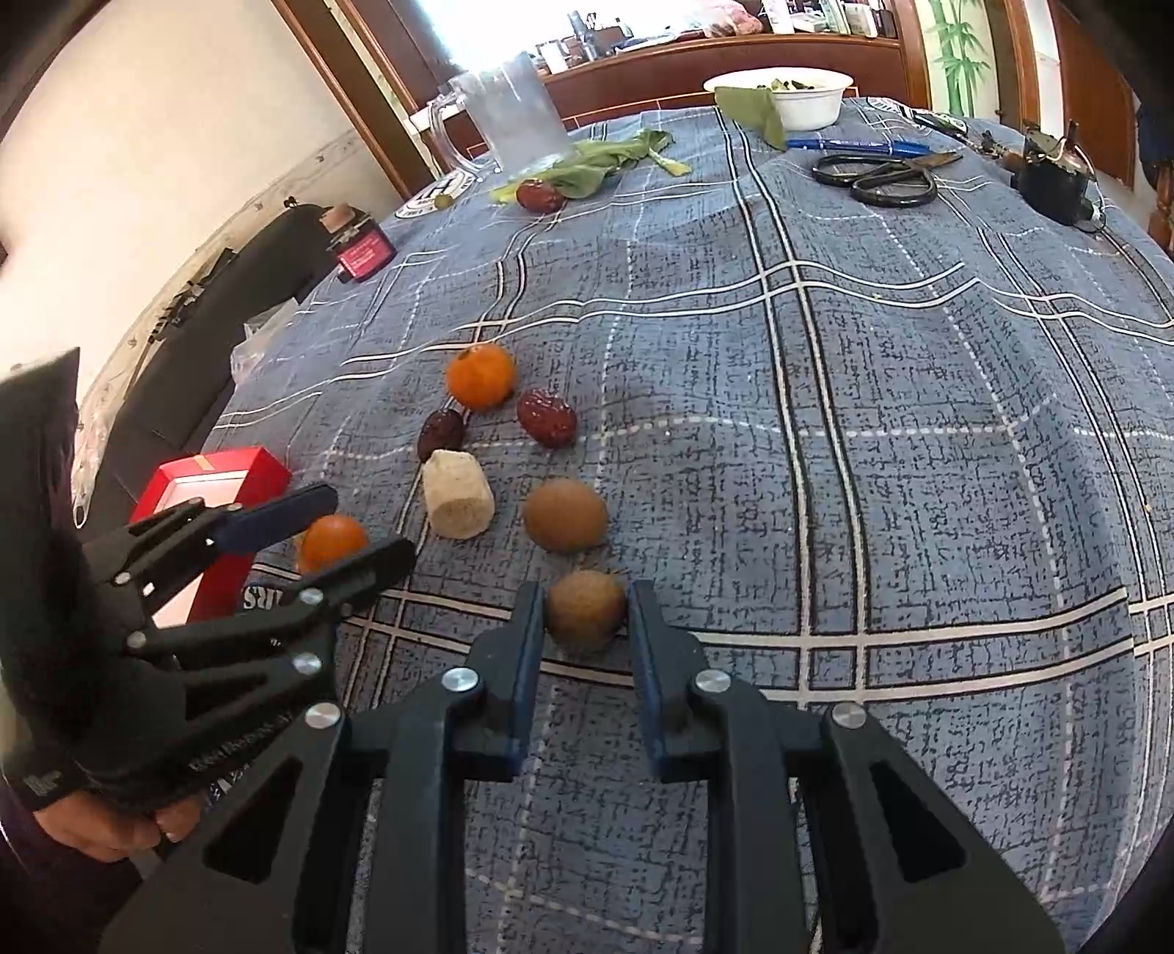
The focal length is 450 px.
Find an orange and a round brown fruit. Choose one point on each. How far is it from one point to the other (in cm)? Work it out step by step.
Orange: pixel (483, 376), depth ~ 18.5 cm
Round brown fruit: pixel (564, 514), depth ~ 13.2 cm
Gap in the image plane ~ 6.6 cm
Depth gap = 18.5 - 13.2 = 5.3 cm
Straight-line distance = sqrt(gap in the image plane**2 + depth gap**2) = sqrt(6.6**2 + 5.3**2) = 8.5 cm
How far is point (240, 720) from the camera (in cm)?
7.0
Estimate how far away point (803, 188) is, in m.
0.219
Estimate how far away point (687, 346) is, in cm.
17.2
